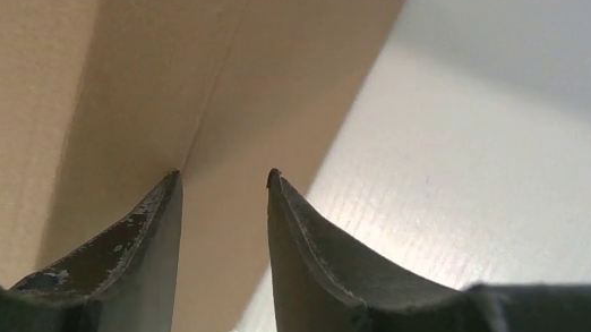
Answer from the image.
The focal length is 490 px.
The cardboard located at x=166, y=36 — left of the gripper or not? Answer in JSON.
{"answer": true}
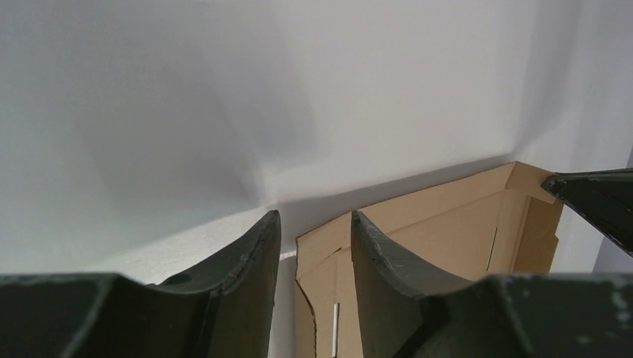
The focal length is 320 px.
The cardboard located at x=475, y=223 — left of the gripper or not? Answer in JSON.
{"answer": false}
